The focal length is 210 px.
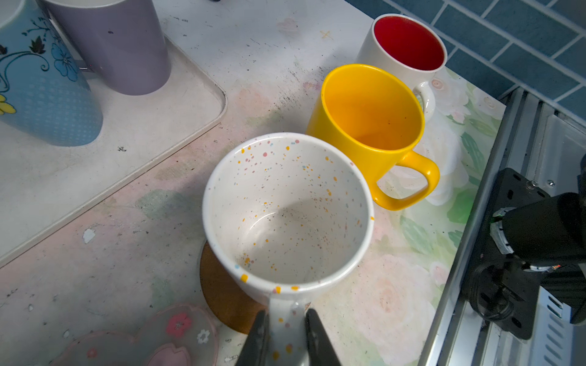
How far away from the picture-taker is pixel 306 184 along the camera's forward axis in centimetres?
14.3

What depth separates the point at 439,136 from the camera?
1.021ft

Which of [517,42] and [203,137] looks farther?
[517,42]

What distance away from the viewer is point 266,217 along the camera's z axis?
0.169 metres

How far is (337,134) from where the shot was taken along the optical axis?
145 millimetres

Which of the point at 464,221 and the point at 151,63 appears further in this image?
the point at 464,221

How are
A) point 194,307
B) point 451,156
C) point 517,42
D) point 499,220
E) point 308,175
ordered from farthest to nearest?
point 517,42 → point 451,156 → point 499,220 → point 194,307 → point 308,175

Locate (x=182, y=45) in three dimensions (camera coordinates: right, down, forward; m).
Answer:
(-0.141, -0.195, 0.282)

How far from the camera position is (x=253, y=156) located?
0.403ft

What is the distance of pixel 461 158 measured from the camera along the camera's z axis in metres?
0.303

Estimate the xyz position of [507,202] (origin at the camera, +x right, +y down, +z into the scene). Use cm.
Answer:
(29.2, 0.5, 27.1)

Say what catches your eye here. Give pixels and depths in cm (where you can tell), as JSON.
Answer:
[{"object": "brown coaster", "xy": [222, 298], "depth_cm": 17.5}, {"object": "speckled cup", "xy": [287, 215]}]

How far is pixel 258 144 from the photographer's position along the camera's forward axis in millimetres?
119

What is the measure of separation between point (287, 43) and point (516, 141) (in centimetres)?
39.4

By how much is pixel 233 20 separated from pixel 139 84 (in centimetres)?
18.3

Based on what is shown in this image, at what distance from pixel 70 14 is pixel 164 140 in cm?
10.4

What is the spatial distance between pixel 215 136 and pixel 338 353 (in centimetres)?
24.3

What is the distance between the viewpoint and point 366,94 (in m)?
0.186
